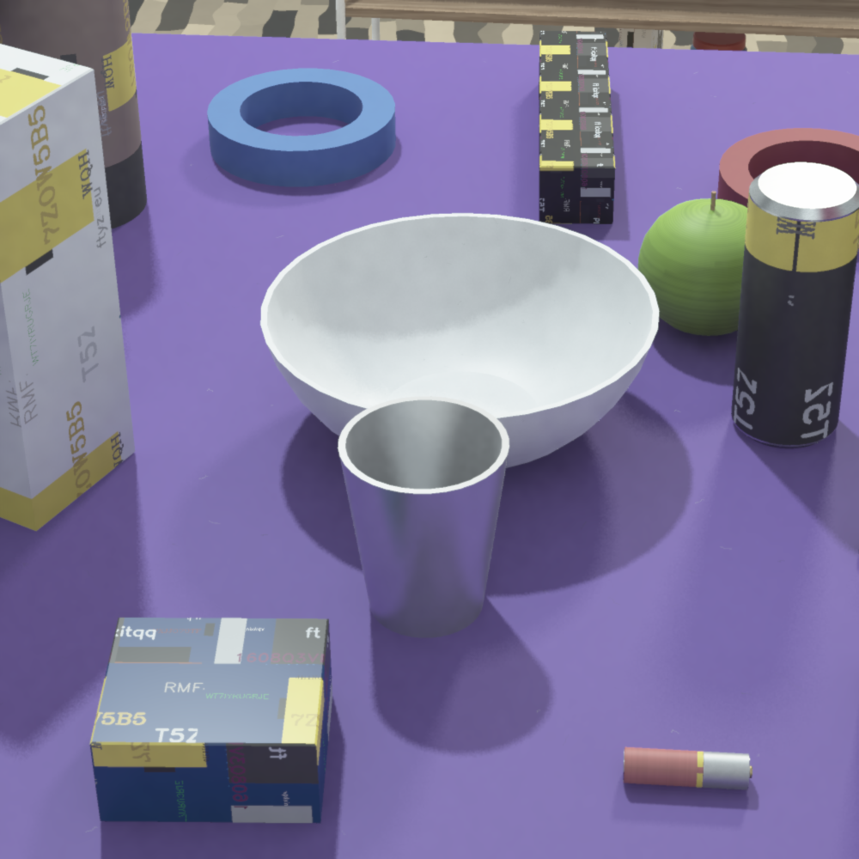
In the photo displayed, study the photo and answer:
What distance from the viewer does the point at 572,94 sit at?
1310mm

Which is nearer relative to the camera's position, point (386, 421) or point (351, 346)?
point (386, 421)

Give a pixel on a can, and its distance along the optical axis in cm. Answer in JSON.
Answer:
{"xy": [795, 304], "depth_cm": 101.1}

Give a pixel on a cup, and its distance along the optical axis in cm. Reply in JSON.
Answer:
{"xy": [424, 528], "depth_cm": 90.2}

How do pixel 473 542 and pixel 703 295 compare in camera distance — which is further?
pixel 703 295

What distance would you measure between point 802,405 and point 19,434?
372 mm

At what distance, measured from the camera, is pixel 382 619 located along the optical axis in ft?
3.12

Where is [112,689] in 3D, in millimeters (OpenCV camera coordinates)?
(-126, 103, 856)

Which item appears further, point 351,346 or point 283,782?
point 351,346

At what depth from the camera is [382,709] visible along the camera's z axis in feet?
2.98

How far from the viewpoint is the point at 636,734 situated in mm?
893

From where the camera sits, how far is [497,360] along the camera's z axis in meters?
1.12

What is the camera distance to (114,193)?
1.24m

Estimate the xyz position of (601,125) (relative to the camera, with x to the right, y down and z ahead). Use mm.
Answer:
(102, -179, 1274)

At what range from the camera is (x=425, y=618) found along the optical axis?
36.94 inches

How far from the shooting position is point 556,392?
1094 mm

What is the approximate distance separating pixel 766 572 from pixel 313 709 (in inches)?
9.65

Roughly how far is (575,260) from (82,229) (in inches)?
10.56

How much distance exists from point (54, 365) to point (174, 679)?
0.19 m
